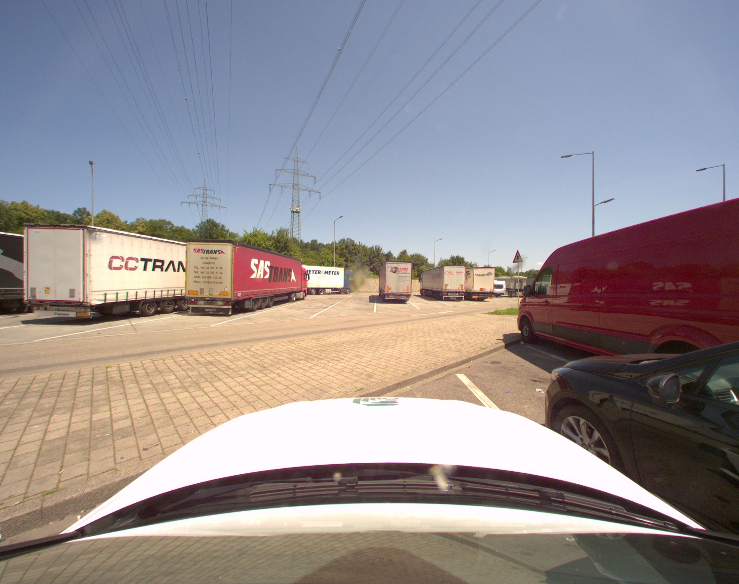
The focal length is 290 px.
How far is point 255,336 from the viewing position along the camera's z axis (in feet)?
30.3

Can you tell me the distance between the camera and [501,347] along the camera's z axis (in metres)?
7.25

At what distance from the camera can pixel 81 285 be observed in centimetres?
1156

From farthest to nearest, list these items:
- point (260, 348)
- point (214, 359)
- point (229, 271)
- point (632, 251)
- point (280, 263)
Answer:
point (280, 263) > point (229, 271) > point (260, 348) > point (214, 359) > point (632, 251)

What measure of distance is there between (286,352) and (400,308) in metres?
16.7

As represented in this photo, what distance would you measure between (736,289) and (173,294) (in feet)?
66.2

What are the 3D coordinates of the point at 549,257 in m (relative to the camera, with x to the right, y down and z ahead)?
(4.45, -0.84, 6.99)

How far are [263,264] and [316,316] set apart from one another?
5.75 metres

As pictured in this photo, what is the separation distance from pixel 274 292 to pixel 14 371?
51.9 feet

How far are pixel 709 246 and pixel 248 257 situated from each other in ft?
57.8

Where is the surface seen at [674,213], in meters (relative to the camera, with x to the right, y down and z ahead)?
(4.20, -1.07, 3.87)

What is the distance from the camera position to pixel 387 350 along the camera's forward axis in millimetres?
6622

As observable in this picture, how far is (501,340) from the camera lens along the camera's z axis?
786 cm

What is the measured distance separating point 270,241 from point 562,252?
140 feet

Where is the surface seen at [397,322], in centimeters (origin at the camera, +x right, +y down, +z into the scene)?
(128, 133, 1290)

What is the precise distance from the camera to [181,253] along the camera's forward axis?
16.9 metres

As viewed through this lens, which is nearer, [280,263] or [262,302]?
[262,302]

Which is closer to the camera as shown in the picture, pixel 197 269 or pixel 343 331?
pixel 343 331

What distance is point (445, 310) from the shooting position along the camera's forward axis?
20.0 m

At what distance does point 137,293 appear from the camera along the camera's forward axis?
13.9m

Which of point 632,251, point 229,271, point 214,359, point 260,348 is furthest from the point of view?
point 229,271

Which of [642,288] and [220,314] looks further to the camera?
[220,314]

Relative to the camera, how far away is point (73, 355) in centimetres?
677
